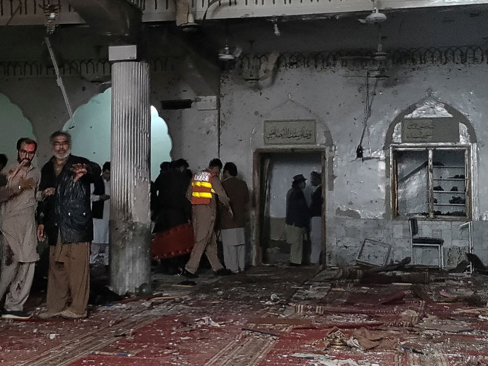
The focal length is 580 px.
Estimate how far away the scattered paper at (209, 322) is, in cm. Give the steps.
Opposite edges: (194, 323), (220, 324)
Real size: about 20.8 cm
Size in pixels = sqrt((220 - 194)^2 + (324 - 323)^2) = 26 px
Depth = focal length * real size / size in pixels = 580 * 20.8 / 26 = 464.0 cm
